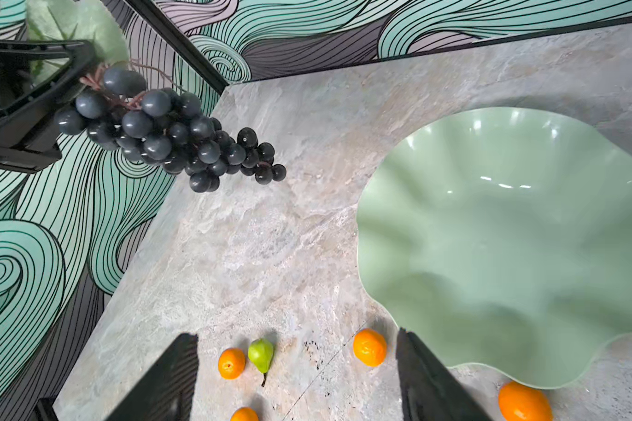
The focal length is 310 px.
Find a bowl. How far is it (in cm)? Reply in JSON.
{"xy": [509, 235], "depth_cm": 30.4}
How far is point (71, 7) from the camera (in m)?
0.212
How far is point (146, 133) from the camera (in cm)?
20.4
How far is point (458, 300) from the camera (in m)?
0.300
